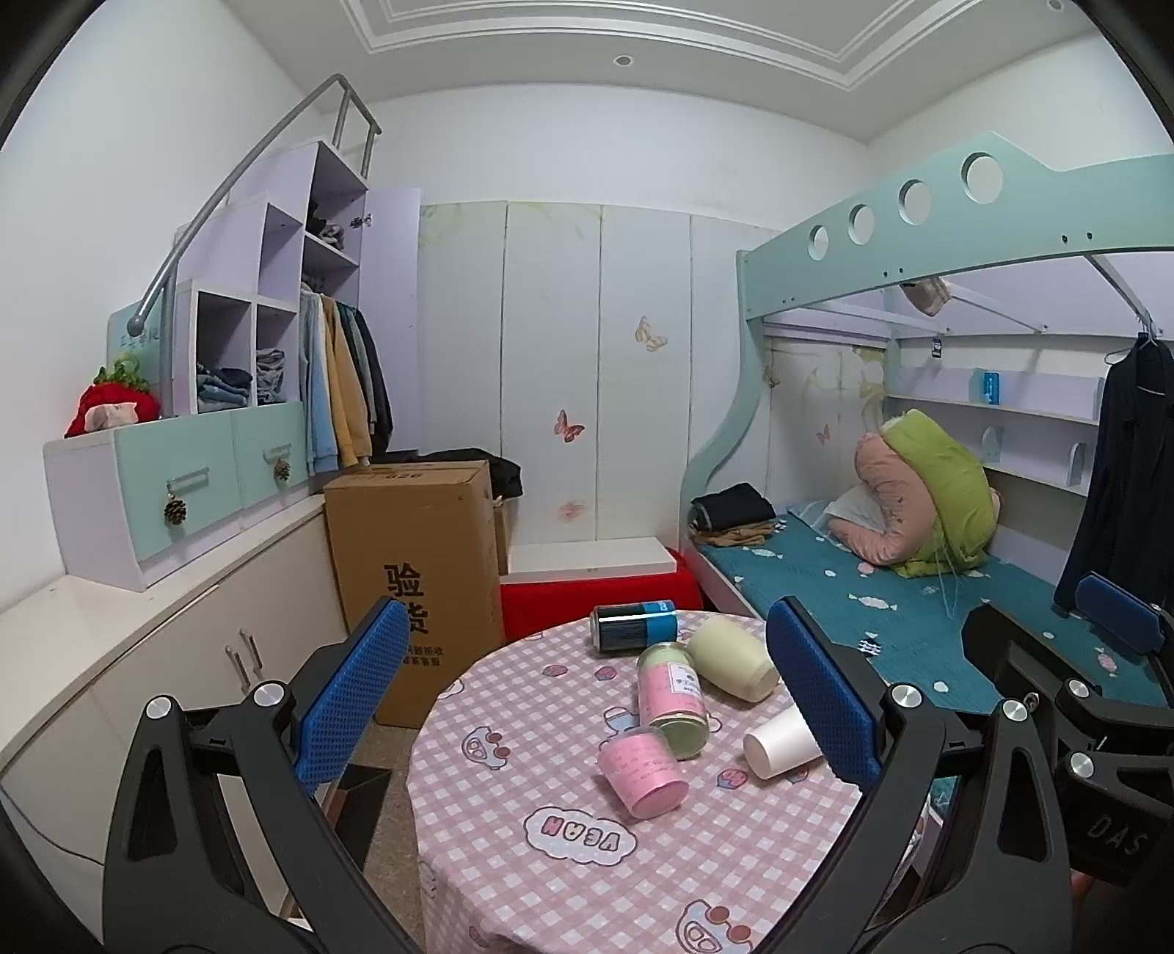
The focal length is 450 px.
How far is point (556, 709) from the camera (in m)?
0.462
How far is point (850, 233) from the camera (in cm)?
100.0
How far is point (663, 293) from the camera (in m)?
1.757
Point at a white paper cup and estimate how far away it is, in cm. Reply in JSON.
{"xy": [780, 743], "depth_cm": 32.6}
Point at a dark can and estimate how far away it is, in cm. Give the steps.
Pixel: (629, 627)
Edge pixels: (591, 631), (676, 623)
Size in the image = √((676 − 591)² + (631 − 623)²) = 85 px
Real size ≈ 11.1 cm
Distance = focal length × real size ÷ size in the image = 450 × 11.1 ÷ 85 = 58.8 cm
